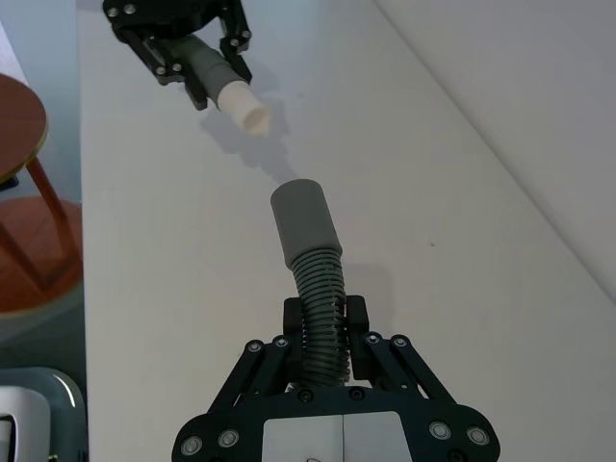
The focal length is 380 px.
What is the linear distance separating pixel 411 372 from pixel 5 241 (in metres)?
0.963

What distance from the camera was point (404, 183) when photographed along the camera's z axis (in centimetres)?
43.3

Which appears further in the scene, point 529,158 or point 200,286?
point 529,158

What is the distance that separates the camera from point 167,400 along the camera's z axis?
0.950 feet

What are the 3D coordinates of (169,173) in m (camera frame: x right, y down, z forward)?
(-0.151, -0.062, 0.407)

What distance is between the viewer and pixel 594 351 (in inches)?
13.90

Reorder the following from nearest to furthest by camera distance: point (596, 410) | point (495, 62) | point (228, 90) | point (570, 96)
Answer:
1. point (228, 90)
2. point (596, 410)
3. point (570, 96)
4. point (495, 62)

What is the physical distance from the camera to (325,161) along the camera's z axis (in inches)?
17.25

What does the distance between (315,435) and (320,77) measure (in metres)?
0.496

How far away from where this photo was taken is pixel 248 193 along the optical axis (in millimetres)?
403

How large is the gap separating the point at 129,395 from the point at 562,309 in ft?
1.317

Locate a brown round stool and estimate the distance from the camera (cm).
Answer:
(13, 130), 65.1 cm

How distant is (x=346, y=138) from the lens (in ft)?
1.516

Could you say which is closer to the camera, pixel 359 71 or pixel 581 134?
pixel 581 134

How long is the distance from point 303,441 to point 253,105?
0.195 meters

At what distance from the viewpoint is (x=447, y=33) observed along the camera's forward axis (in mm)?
517

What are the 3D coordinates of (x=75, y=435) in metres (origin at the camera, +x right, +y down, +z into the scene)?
(-0.432, 0.378, 0.691)

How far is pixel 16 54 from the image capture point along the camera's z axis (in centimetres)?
131.6
